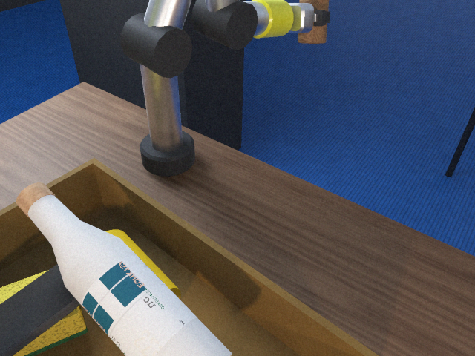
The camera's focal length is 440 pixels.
**How far back from the spot at pixel (219,288) is the spot at pixel (96,15) along the optical axis (m)? Roughly is fine. Reply in plain English.**
The spot at pixel (96,15) is more remote from the camera than the spot at pixel (219,288) by 1.11 metres.

**What's the camera's distance to the bottle located at (117,285) (m)? Roughly is fine. Reply in plain English.**
The bottle located at (117,285) appears at a camera distance of 0.35 metres.

**which is deeper the spot at pixel (36,265) or the spot at pixel (96,47)
Reply in plain English.**
Ranking the spot at pixel (36,265) and the spot at pixel (96,47) by depth, the farther comes out as the spot at pixel (96,47).

